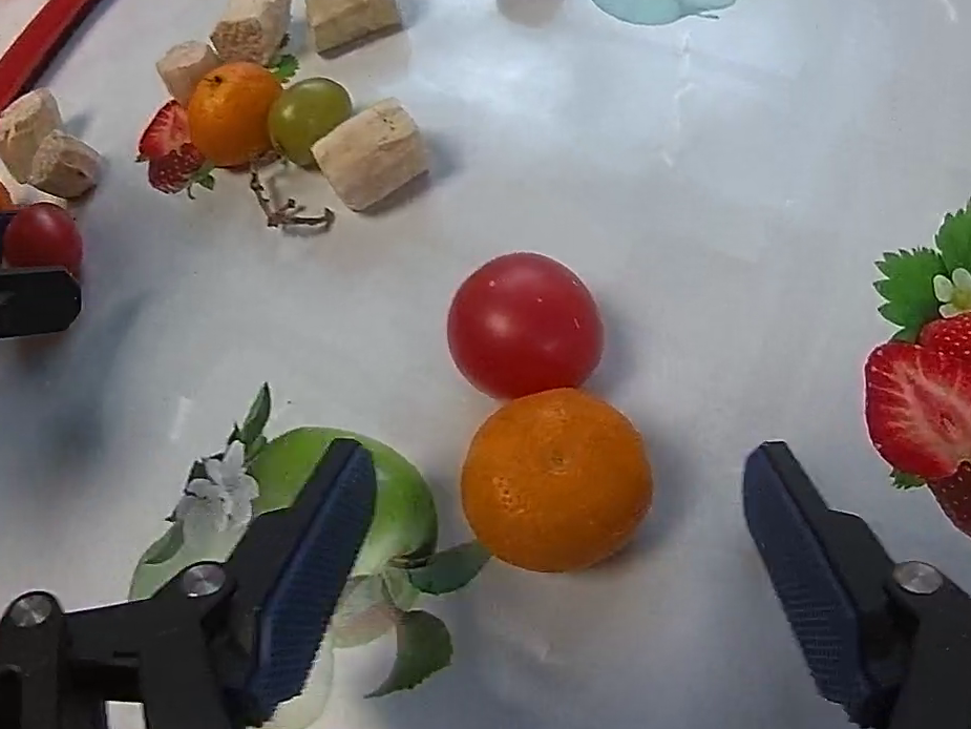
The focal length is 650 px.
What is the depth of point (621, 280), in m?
0.158
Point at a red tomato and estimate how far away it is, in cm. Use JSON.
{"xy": [525, 328], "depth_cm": 12.6}
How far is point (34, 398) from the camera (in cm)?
15.3
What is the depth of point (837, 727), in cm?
9.7
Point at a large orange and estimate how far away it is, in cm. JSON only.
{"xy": [553, 484], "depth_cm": 10.5}
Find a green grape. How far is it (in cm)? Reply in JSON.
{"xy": [309, 109], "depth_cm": 17.7}
